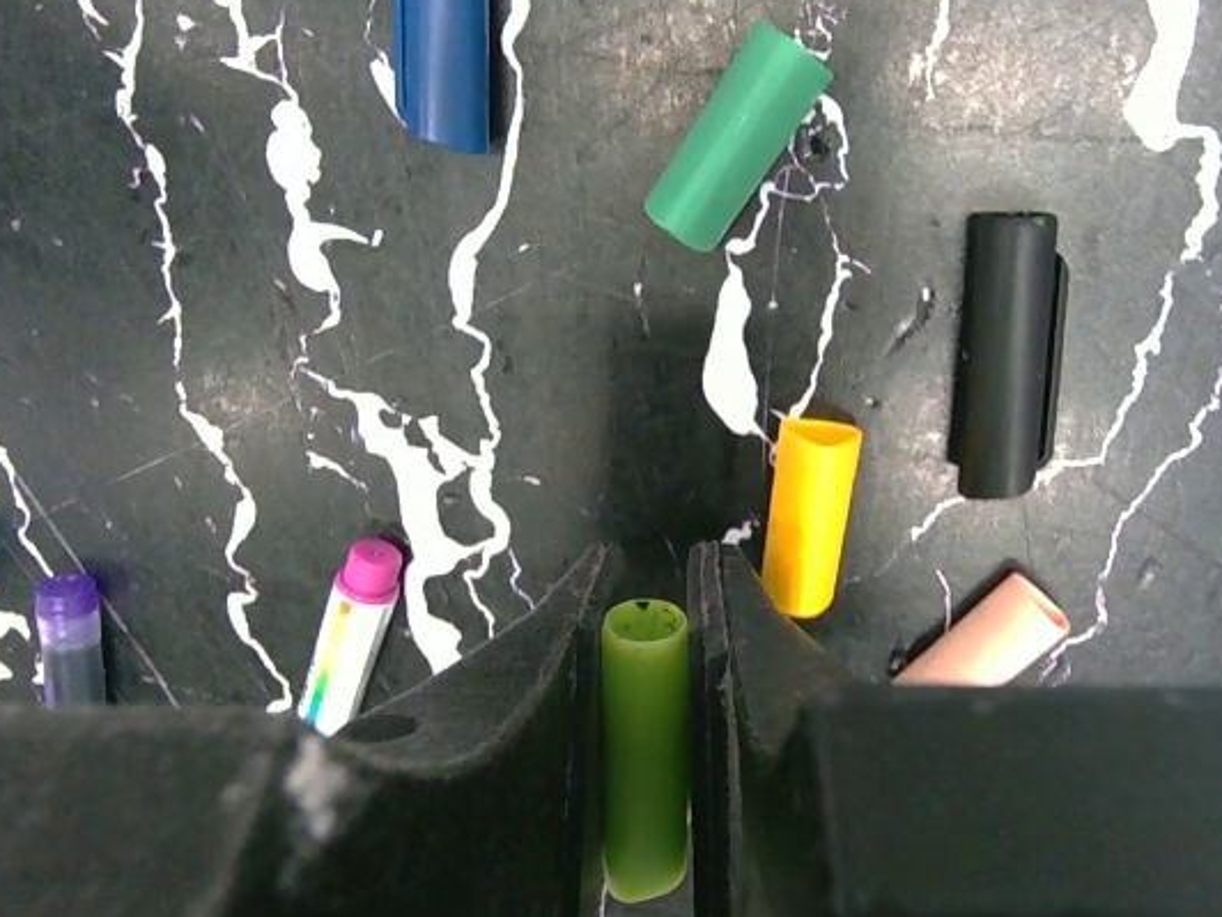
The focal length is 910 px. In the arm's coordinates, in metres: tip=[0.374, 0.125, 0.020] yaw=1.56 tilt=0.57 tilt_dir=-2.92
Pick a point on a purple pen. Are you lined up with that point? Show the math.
Purple pen: pixel (70, 626)
Where the gripper would land: (663, 543)
Gap right in the picture ≈ -0.109 m
Gap up in the picture ≈ -0.020 m
Picture right, in the arm's axes = (cos(yaw), sin(yaw)) = (cos(1.56), sin(1.56)) = (0.011, 1.000)
Picture up, in the arm's axes = (-sin(yaw), cos(yaw)) = (-1.000, 0.011)
Move = gap right · picture right + gap up · picture up = -0.109 · (0.011, 1.000) + (-0.020) · (-1.000, 0.011) = (0.019, -0.109) m
New position = tip + move = (0.374, 0.125) + (0.019, -0.109) = (0.393, 0.016) m
Distance to move = √(0.019² + (-0.109)²) = 0.111 m
Lined up (within 0.02 m)? 0.111 ≥ 0.02, so no
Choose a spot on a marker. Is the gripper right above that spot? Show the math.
Marker: pixel (366, 587)
Where the gripper would land: (663, 543)
Gap right in the picture ≈ -0.050 m
Gap up in the picture ≈ -0.008 m
Picture right, in the arm's axes = (cos(yaw), sin(yaw)) = (cos(1.56), sin(1.56)) = (0.011, 1.000)
Picture up, in the arm's axes = (-sin(yaw), cos(yaw)) = (-1.000, 0.011)
Move = gap right · picture right + gap up · picture up = -0.050 · (0.011, 1.000) + (-0.008) · (-1.000, 0.011) = (0.007, -0.050) m
New position = tip + move = (0.374, 0.125) + (0.007, -0.050) = (0.381, 0.075) m
Distance to move = √(0.007² + (-0.050)²) = 0.050 m
Lined up (within 0.02 m)? 0.050 ≥ 0.02, so no
